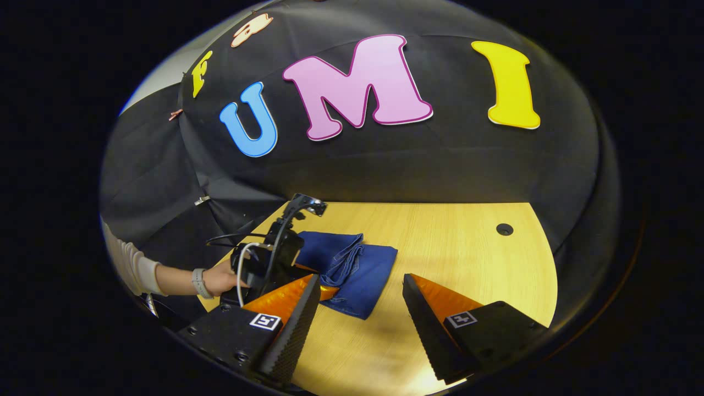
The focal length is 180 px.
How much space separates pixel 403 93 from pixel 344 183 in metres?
0.393

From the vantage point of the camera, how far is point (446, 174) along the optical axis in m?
0.443

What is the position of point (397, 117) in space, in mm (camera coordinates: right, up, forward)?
(110, 236, 378)

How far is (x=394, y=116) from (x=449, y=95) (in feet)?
0.512

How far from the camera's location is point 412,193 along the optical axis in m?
0.547

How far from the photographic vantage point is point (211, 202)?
32.29 inches

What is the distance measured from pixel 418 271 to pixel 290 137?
59.7cm

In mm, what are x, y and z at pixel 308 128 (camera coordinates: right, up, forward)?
(-140, 258, 490)

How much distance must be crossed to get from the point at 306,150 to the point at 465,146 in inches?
19.10

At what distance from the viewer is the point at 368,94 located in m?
0.359

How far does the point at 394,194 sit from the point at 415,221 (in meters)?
0.131

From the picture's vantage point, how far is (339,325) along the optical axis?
0.287m

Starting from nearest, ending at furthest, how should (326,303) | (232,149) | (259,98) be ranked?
(326,303), (259,98), (232,149)

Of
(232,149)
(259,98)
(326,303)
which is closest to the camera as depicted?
(326,303)

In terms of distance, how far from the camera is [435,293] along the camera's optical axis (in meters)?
0.099

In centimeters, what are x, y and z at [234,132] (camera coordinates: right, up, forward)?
(-52.3, 35.1, 58.7)

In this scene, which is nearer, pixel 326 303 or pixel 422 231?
pixel 326 303

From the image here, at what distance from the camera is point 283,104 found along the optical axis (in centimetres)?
45.1

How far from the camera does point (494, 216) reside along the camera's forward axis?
1.292 ft

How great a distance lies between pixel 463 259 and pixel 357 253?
27.1 cm

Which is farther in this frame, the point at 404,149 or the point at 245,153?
the point at 245,153

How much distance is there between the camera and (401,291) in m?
0.328

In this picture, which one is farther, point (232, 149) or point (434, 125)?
point (232, 149)
